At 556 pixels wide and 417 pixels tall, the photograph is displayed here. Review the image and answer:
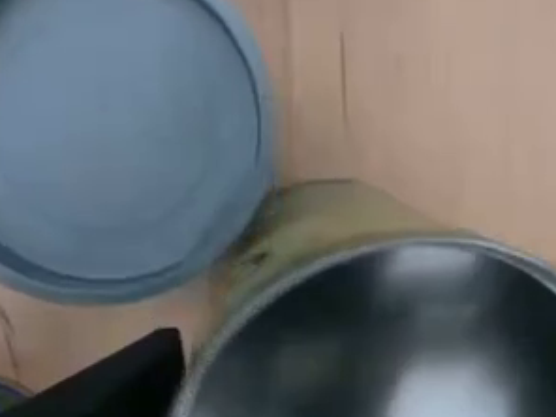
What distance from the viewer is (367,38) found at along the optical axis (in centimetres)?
16.5

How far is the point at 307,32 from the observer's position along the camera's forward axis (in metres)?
0.164

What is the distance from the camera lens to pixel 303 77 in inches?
6.51

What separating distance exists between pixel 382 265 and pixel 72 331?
0.111 m

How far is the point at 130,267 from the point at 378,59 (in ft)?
0.299

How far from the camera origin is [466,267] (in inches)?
3.41

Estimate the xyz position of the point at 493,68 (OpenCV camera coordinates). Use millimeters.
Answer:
(60, -39, 168)

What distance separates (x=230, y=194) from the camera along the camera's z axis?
0.366 feet

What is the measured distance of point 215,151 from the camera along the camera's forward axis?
0.111 meters

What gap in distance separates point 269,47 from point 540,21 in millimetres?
76

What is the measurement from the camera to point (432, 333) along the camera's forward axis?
0.290ft

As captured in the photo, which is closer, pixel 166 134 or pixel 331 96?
pixel 166 134

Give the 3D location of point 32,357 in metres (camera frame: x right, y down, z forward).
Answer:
(-0.066, 0.041, 0.170)

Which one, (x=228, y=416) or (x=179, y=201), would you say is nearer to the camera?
(x=228, y=416)

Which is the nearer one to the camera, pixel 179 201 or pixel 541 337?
pixel 541 337

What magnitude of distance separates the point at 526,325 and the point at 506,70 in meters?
0.103

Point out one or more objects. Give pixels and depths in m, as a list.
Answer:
- blue-topped can (83,141): 0.109 m

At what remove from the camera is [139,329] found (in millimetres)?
170
